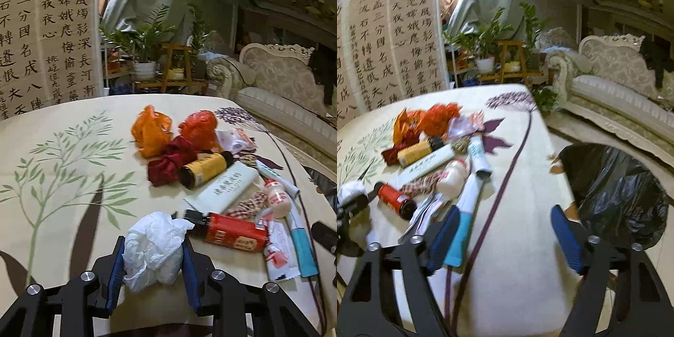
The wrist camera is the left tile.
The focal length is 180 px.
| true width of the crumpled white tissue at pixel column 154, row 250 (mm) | 34 |
